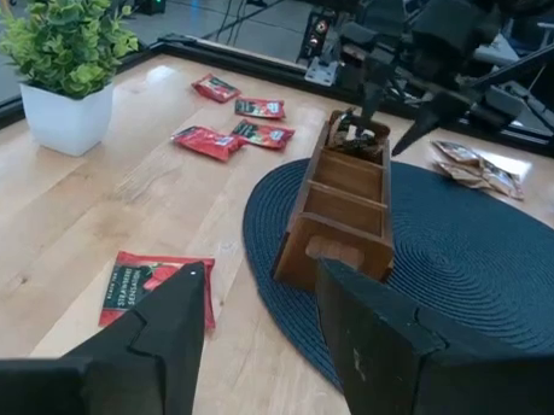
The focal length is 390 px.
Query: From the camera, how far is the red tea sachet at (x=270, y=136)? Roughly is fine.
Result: 519 millimeters
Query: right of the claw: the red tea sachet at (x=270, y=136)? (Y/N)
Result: Y
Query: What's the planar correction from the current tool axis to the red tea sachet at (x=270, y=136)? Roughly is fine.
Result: 54 millimeters right, 41 millimeters down
